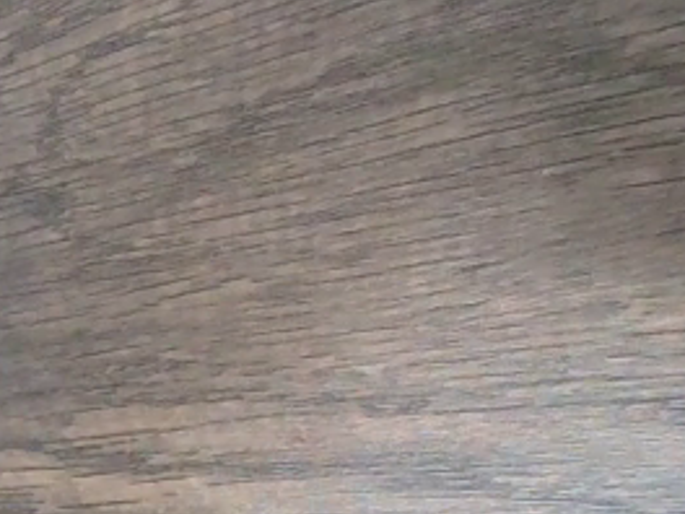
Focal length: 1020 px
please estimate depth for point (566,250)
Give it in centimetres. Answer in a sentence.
The distance between the lens and point (566,250) is 14 centimetres.
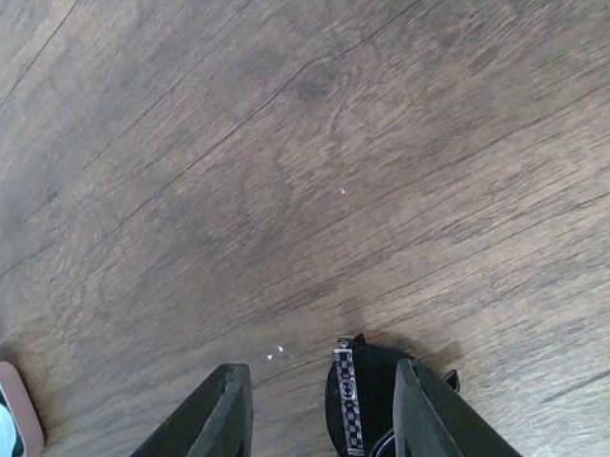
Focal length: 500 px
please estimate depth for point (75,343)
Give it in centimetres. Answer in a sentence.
The distance between the lens and point (75,343) is 31 centimetres.
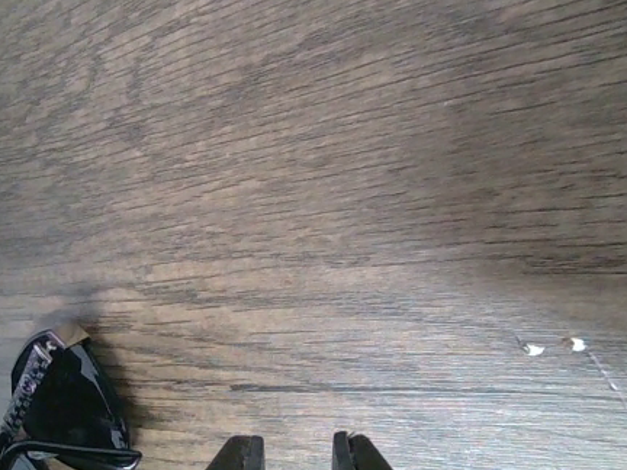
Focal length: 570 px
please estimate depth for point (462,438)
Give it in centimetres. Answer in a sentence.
The distance between the lens and point (462,438) is 13 centimetres.
